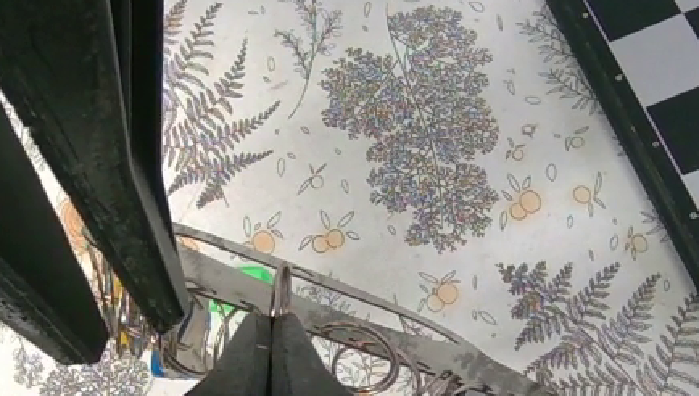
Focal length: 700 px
How far does the point at column 121, row 371 lie from the point of view of this shot?
A. 73 centimetres
B. 8 centimetres
C. 34 centimetres
D. 16 centimetres
-> C. 34 centimetres
From the camera, how far is the point at column 140, row 203?
A. 10 centimetres
B. 15 centimetres
-> A. 10 centimetres
Depth to the point at column 409, row 74, please.
A. 37 centimetres
B. 18 centimetres
-> A. 37 centimetres
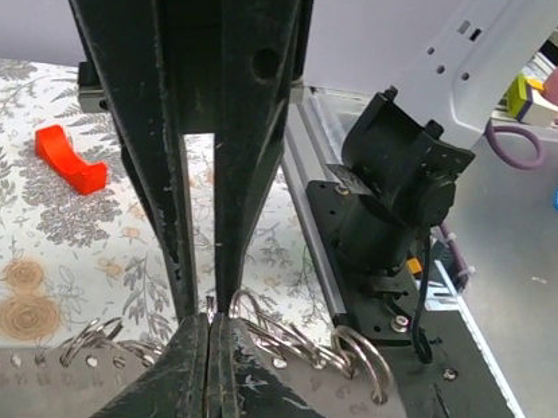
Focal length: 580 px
How far does the point at column 351, row 393 lie from the point of view of this shot?
A. 21 centimetres
B. 41 centimetres
-> B. 41 centimetres
From the camera, how far is the point at column 383, row 147?
A. 26 centimetres
B. 44 centimetres
-> B. 44 centimetres
Depth to the point at column 358, row 354, please.
A. 64 centimetres
B. 92 centimetres
C. 44 centimetres
-> C. 44 centimetres
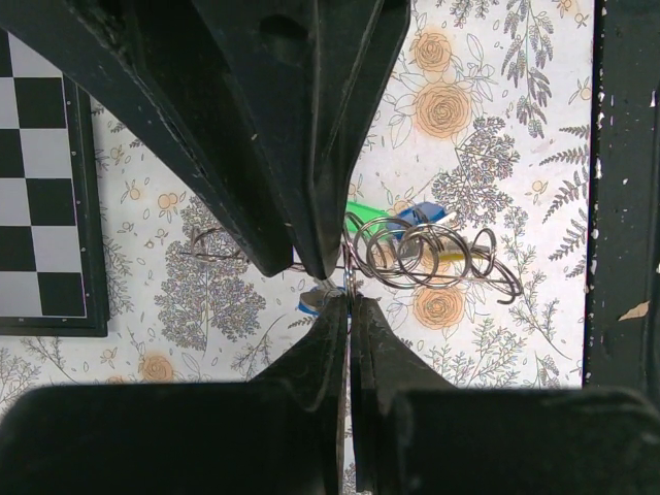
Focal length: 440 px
How far does the point at column 38, row 57 lie from the point of view of this shot?
A. 33 centimetres
B. 54 centimetres
-> A. 33 centimetres
From the camera, how far is the point at column 642, row 212?
A. 44 centimetres
B. 89 centimetres
C. 63 centimetres
D. 31 centimetres
-> D. 31 centimetres
Depth to the point at column 24, row 202, please.
A. 16 centimetres
B. 35 centimetres
C. 23 centimetres
-> B. 35 centimetres
